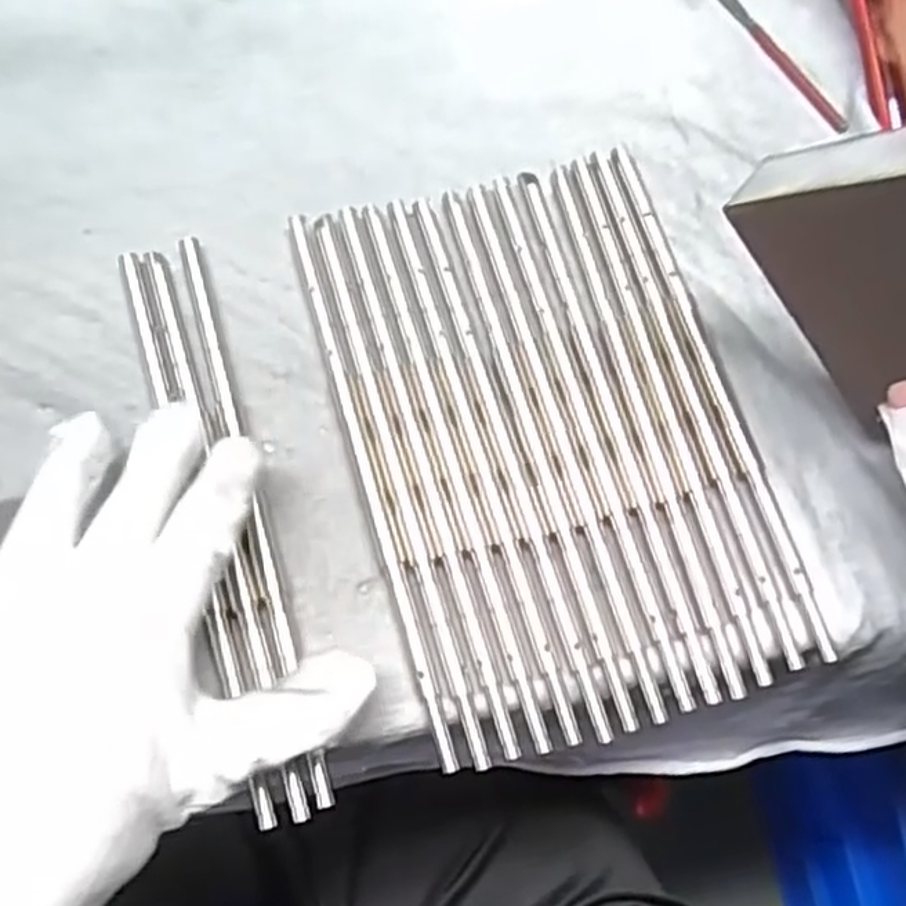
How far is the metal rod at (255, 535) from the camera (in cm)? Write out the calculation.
Opposite edges: (180, 240), (316, 808)
True span ≈ 20.5 cm
Span in the image = sqrt((316 - 180)^2 + (808 - 240)^2) = 584 px
Focal length ≈ 930 px
Distance = focal length * true span / span in the image = 930 * 20.5 / 584 = 32.6 cm
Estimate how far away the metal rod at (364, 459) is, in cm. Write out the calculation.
Opposite edges: (297, 216), (455, 765)
True span ≈ 20.3 cm
Span in the image = sqrt((455 - 297)^2 + (765 - 216)^2) = 571 px
Distance = focal length * true span / span in the image = 930 * 20.3 / 571 = 33.1 cm
